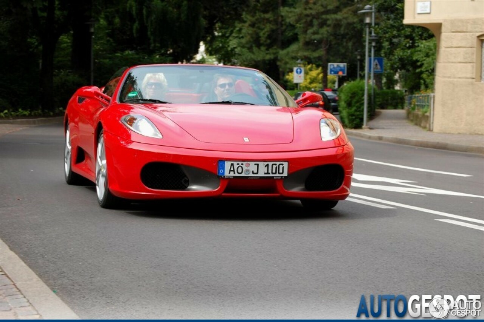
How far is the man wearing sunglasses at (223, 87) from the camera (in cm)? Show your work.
Endpoints: (224, 76), (224, 101)
Physical size: about 22.8 cm
Size in the image = 101 - 76 = 25 px
Focal length: about 940 px
Depth = focal length * physical size / size in the image = 940 * 22.8 / 25 = 857.3 cm
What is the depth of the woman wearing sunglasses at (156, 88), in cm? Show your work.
Endpoints: (154, 72), (154, 99)
Physical size: about 24.0 cm
Size in the image = 99 - 72 = 27 px
Depth = focal length * physical size / size in the image = 940 * 24.0 / 27 = 835.6 cm
